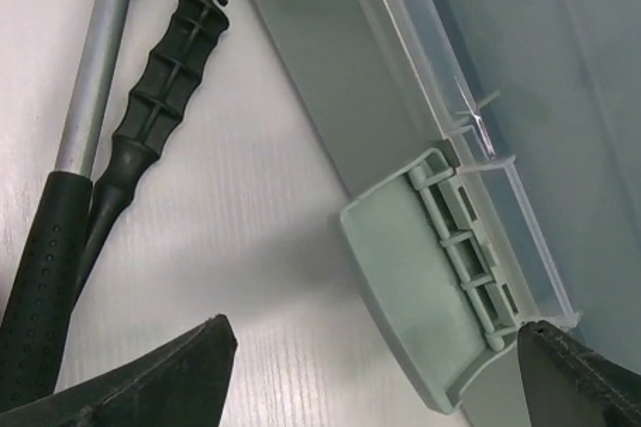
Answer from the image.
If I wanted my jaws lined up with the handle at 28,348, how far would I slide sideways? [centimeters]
left 12.1 cm

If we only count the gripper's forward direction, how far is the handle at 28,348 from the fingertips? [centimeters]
1.6 cm

